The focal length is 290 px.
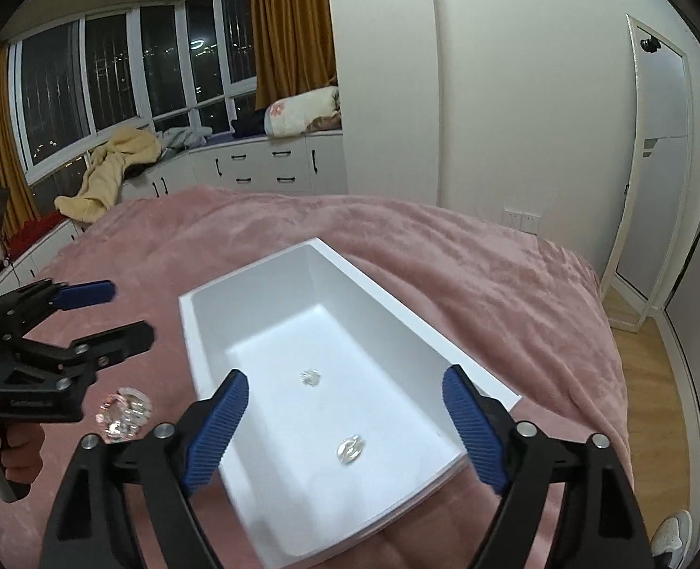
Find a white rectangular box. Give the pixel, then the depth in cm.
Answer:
[197,337], 23.4 cm

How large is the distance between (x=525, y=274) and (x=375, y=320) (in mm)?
250

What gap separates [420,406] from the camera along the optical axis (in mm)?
252

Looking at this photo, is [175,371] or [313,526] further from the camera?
[175,371]

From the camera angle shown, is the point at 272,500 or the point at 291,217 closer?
the point at 272,500

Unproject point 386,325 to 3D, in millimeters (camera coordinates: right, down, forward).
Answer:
(32, 36, 251)

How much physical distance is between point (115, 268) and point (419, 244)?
64.6 cm

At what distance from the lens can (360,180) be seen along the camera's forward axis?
1.14 m

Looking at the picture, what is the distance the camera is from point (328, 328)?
36.4cm

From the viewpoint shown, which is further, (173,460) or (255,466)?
(255,466)

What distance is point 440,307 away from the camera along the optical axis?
344 mm

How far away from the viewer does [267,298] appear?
1.157 ft

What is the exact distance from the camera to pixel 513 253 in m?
0.41

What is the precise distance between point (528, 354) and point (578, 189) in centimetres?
104.2

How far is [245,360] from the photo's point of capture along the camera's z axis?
1.099 feet

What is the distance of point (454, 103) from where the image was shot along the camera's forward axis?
867 millimetres

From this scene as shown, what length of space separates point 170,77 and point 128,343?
312.1 cm

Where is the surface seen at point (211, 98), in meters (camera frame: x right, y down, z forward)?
(-1.300, -1.774, 2.084)

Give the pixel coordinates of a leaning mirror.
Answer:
(652,168)

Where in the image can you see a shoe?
[671, 537]
